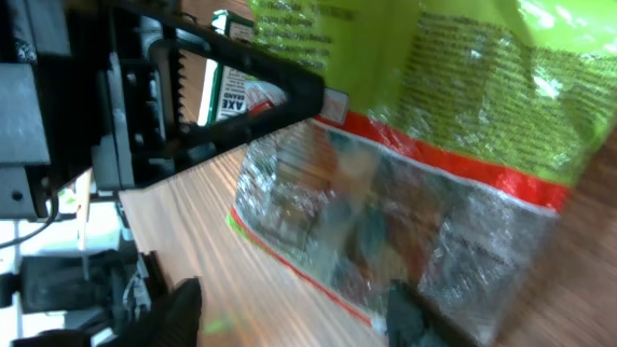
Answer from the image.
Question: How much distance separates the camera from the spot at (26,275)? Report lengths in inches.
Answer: Roughly 87.2 in from the viewpoint.

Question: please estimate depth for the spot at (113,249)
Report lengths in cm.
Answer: Somewhere near 249.2 cm.

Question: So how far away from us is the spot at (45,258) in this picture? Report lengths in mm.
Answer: Looks like 2306 mm.

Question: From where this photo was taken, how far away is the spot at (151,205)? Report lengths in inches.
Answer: Looks like 19.6 in.

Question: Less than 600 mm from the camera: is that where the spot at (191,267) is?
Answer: Yes

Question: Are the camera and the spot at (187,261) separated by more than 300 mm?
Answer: Yes

